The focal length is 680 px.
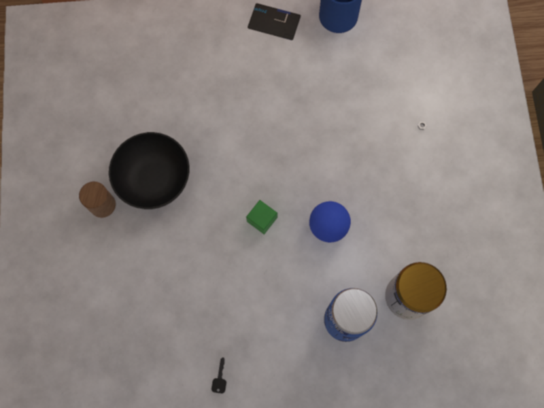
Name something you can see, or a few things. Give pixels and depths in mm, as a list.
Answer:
- cylinder [97, 199]: 1061 mm
- cube [262, 217]: 1080 mm
- ball [330, 222]: 1047 mm
- key [219, 381]: 1046 mm

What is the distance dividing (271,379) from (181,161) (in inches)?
15.00

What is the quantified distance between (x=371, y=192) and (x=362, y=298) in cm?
24.0

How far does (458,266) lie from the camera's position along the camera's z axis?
3.586ft

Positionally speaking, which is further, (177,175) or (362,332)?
(177,175)

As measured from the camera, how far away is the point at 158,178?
113.2 cm

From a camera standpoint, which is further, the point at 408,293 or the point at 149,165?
the point at 149,165

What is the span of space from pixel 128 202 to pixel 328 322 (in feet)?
1.212

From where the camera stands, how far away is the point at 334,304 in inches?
37.08

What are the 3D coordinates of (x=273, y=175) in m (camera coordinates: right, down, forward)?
(0.002, -0.047, 1.136)

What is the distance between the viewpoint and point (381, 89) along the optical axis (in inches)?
46.29

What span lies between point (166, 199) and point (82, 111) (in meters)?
0.226

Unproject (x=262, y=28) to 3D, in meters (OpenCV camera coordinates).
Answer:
(-0.016, -0.314, 1.208)

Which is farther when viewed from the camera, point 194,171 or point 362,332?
point 194,171

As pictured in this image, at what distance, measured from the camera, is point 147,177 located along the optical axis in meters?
1.133

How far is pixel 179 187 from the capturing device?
1.112 metres

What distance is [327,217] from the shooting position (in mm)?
1048

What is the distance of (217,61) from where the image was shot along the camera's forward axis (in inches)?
46.95
